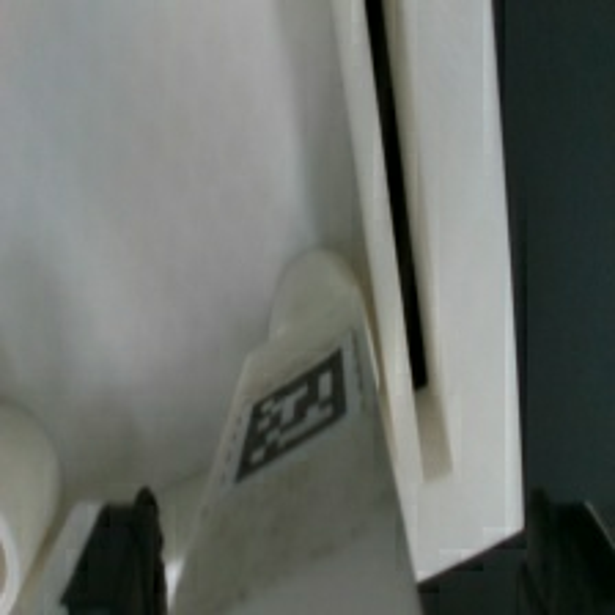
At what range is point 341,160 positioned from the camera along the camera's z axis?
0.137 meters

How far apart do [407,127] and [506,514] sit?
77mm

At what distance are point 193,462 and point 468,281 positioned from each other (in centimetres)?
10.2

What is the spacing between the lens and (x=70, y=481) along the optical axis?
0.160m

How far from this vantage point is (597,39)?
135 mm

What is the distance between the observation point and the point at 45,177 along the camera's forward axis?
13.6 centimetres

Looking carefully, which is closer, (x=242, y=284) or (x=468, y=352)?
(x=468, y=352)

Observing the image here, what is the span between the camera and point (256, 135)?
0.443 ft

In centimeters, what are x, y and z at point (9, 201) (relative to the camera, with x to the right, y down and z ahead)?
(-9.6, -1.8, 13.8)

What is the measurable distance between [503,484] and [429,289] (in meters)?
0.045

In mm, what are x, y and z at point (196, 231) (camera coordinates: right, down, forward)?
(-38, -13, 141)

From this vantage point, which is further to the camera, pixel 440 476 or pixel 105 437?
pixel 105 437

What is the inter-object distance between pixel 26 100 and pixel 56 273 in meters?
0.031

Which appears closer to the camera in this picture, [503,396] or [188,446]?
[503,396]

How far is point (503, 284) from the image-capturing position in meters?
0.120

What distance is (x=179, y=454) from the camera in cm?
15.8

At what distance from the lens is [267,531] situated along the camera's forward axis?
60 millimetres

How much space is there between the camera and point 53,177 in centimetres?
13.6

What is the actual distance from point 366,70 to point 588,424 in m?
0.121

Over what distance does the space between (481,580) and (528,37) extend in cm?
11.8

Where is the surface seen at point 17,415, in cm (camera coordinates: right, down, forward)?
(-10.3, 2.2, 15.2)
